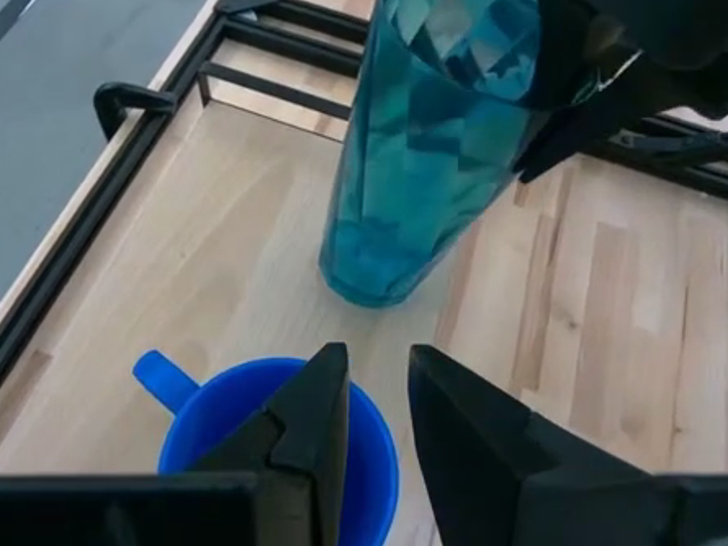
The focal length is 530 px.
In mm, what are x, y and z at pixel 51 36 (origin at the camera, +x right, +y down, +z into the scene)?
(-1015, -768, 1644)

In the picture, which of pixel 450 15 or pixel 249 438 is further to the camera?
pixel 450 15

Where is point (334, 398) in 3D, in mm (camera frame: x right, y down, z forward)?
(-5, 19, 81)

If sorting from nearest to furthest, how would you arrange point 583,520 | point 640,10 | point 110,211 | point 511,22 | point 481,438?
point 583,520 < point 481,438 < point 640,10 < point 511,22 < point 110,211

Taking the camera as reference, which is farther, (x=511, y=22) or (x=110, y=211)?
(x=110, y=211)

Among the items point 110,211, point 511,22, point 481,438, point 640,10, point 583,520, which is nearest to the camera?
point 583,520

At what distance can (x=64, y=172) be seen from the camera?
1.42 metres

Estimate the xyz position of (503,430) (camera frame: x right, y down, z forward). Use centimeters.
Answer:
(1.8, 2.0, 7.0)

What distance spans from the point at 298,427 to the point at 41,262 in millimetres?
456

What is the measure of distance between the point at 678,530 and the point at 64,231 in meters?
0.51

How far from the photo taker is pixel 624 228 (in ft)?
1.88

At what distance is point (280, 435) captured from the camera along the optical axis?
0.07 metres

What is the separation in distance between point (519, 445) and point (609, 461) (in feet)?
0.03

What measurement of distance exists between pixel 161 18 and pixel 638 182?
168.9cm

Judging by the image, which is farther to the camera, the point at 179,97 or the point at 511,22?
the point at 179,97

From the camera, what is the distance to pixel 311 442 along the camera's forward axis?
0.213ft

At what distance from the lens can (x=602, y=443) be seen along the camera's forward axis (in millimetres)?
465

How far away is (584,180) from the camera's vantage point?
1.968ft

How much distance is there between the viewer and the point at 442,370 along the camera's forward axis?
90mm

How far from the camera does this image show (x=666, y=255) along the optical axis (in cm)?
56.5

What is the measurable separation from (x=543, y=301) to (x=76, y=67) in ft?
5.46

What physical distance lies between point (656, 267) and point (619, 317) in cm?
8.1

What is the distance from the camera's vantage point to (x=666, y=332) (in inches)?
20.55
